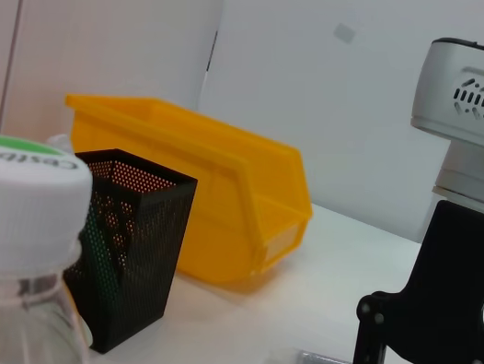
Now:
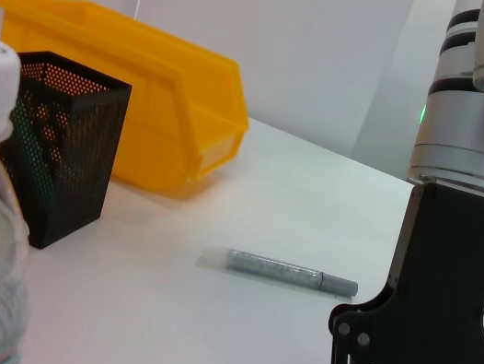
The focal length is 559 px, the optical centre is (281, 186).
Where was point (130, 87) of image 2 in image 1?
[195, 181]
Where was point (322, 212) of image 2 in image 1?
hidden
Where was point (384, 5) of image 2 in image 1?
hidden
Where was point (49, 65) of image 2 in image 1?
[117, 163]
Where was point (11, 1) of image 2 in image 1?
[82, 102]
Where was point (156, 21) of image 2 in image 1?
[217, 113]
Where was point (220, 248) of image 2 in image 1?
[288, 348]
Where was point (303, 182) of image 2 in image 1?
[370, 269]
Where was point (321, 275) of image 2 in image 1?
out of view
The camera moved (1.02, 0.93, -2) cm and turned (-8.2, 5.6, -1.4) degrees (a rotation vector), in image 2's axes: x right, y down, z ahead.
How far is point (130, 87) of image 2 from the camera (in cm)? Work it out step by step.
Same point in image 1: (195, 181)
Lens distortion: small
Corrected for the turn = (195, 181) rotated by (8.2, -5.6, 1.4) degrees = (138, 96)
Parallax in y = 96 - 87 = 9 px, too small to triangulate
Depth ≈ 39.5 cm
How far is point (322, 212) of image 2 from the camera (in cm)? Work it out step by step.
Same point in image 1: hidden, so can't triangulate
Depth ≈ 60.4 cm
